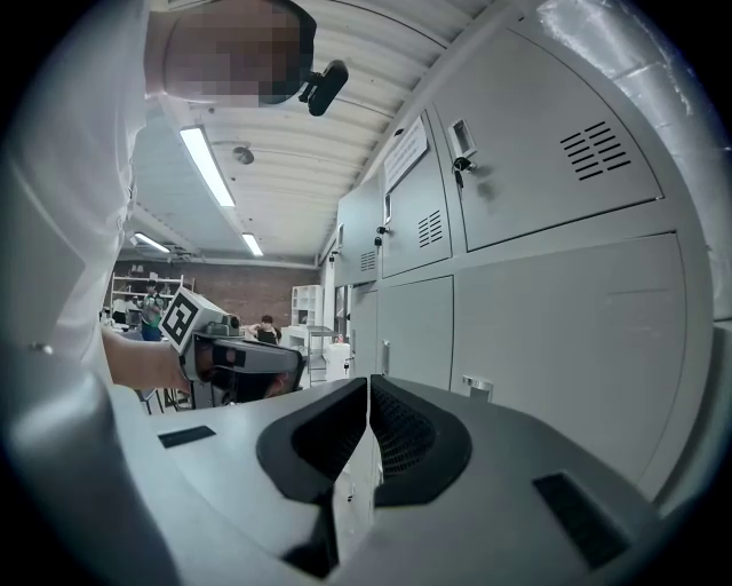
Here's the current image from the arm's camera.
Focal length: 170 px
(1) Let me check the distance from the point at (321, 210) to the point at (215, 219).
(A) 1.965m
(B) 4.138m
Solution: A
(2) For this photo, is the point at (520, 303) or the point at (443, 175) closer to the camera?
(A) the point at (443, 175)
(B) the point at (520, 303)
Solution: B
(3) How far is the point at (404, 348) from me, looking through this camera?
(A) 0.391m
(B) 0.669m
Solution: A
